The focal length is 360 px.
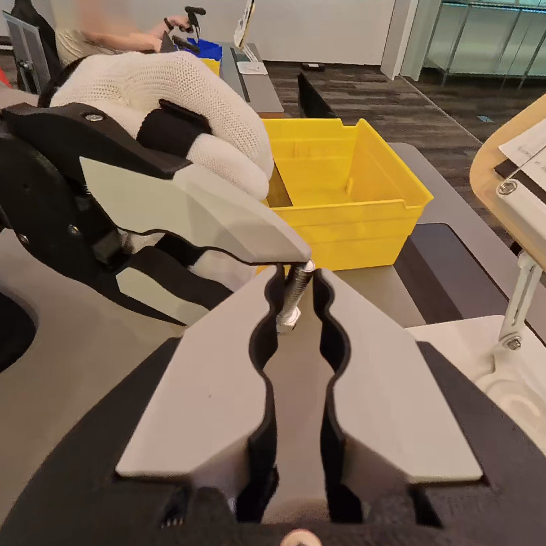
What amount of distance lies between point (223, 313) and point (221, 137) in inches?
3.52

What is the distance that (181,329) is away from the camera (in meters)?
0.368

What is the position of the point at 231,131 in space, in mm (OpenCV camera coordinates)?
(-16, -58, 160)

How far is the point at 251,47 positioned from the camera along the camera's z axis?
105.06 inches

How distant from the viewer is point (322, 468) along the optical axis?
0.268 meters

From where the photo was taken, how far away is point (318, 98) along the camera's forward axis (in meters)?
1.305

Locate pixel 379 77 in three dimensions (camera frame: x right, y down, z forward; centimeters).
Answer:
(140.7, -248.6, 483.7)

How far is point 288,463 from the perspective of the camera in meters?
0.271

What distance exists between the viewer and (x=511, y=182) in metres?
0.241

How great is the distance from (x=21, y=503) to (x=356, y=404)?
61mm

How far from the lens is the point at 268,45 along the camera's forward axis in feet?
15.470

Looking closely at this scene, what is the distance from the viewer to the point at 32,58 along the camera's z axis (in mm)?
1640

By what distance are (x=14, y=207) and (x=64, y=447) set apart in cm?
15.1

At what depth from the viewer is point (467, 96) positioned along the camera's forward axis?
14.546 feet

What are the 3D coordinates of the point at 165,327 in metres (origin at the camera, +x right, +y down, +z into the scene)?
(-0.106, 0.057, 0.371)
